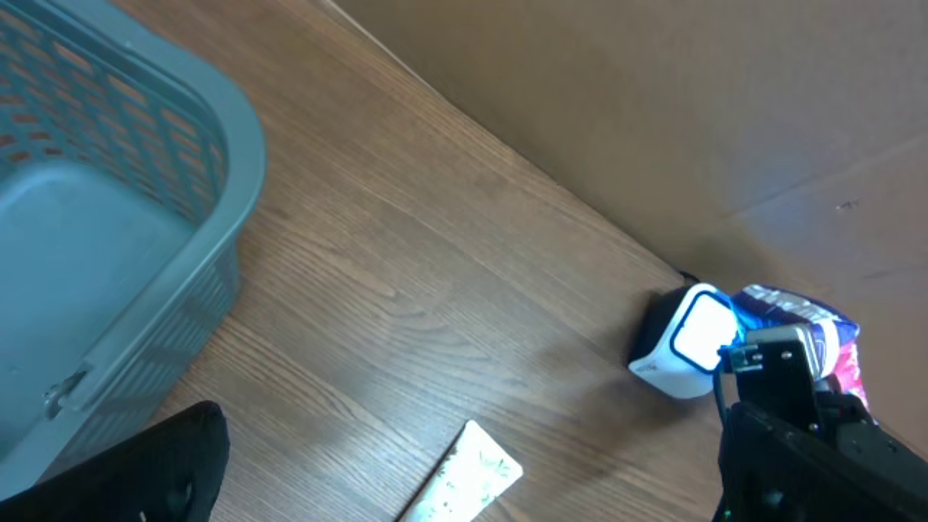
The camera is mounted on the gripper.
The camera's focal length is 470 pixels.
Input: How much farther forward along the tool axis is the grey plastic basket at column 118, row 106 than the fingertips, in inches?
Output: 10.0
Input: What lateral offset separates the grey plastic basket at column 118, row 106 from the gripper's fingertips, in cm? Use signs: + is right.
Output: -23.3
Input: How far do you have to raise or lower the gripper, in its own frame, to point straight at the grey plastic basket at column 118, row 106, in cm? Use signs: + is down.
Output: -2.9
